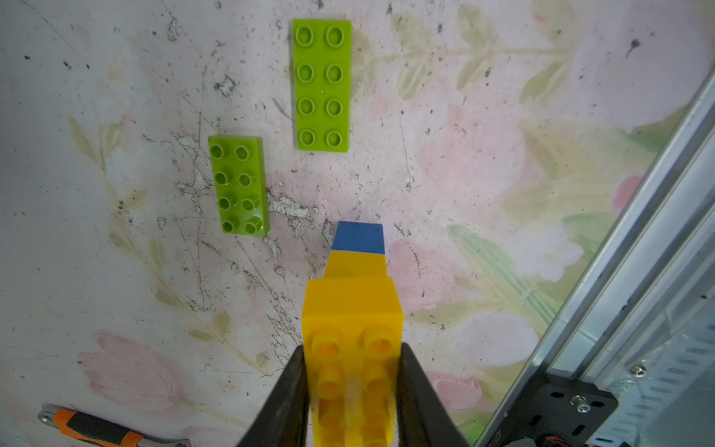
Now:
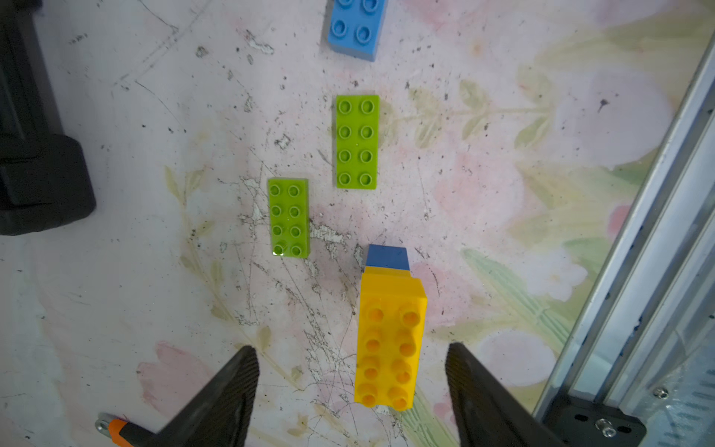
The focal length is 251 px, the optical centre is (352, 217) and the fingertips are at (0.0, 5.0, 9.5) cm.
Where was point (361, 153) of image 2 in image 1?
[327, 103]
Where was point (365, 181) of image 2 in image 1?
[333, 141]
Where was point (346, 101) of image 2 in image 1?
[306, 27]
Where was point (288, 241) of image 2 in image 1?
[239, 216]
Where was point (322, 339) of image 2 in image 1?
[289, 325]
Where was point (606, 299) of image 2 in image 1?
[598, 279]
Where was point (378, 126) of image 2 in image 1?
[351, 67]
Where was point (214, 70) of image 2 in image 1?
out of view
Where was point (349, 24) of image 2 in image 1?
out of view
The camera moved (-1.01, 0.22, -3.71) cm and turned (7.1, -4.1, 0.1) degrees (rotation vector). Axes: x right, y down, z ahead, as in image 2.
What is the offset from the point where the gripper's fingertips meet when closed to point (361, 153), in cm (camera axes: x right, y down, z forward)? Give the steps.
Same point in image 1: (327, 103)
Lens distortion: small
Without the rotation = (327, 103) rotated by (-7.1, 4.1, -0.1) degrees = (346, 139)
Parallax in x = 346 − 361 = -15 px
Pixels from centre = 346 − 352 = -6 px
Depth = (focal length × move right − pixels from centre × move ahead) ÷ parallax = (251 × (-1.01) − (-6) × (-3.71)) ÷ (-15) = (-253.51 − 22.26) ÷ (-15) = -275.77 ÷ (-15) = 18.4 cm
Right of the camera ≈ 0.6 cm
Down from the camera ≈ -4.4 cm
From the fingertips = (right, down, depth) − fingertips = (0.6, -4.4, 18.4) − (0.0, 5.0, 9.5) = (0.6, -9.4, 8.9) cm
Would closing now pinch that exact spot? no
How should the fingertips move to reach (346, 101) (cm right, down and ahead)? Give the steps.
Same point in image 1: (306, 27)
Lens distortion: small
Without the rotation = (306, 27) rotated by (-7.1, 4.1, -0.1) degrees = (327, 74)
Parallax in y = 74 − 101 = -27 px
Pixels from centre = 74 − 217 = -143 px
Depth = (focal length × move down − pixels from centre × move ahead) ÷ parallax = (251 × 0.22 − (-143) × (-3.71)) ÷ (-27) = (55.22 − 530.53) ÷ (-27) = -475.31 ÷ (-27) = 17.6 cm
Right of the camera ≈ -0.4 cm
Down from the camera ≈ -7.6 cm
From the fingertips = (right, down, depth) − fingertips = (-0.4, -7.6, 17.6) − (0.0, 5.0, 9.5) = (-0.4, -12.6, 8.1) cm
Would closing now pinch that exact spot? no
